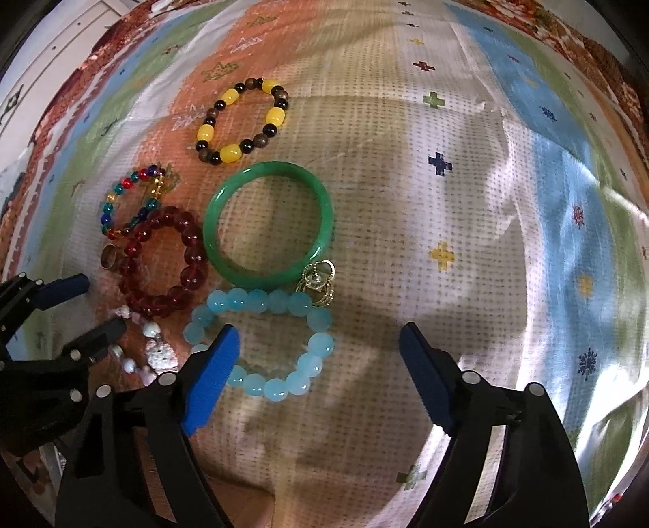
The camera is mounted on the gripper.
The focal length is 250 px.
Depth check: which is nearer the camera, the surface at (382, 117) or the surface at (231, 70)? the surface at (382, 117)
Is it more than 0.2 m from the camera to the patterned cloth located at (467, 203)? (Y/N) N
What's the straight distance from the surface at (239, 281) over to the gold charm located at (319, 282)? approximately 0.040 m
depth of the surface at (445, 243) approximately 0.118 m
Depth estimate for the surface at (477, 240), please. approximately 0.116 m
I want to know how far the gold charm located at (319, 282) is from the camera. approximately 0.119 m
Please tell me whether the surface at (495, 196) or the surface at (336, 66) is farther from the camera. the surface at (336, 66)
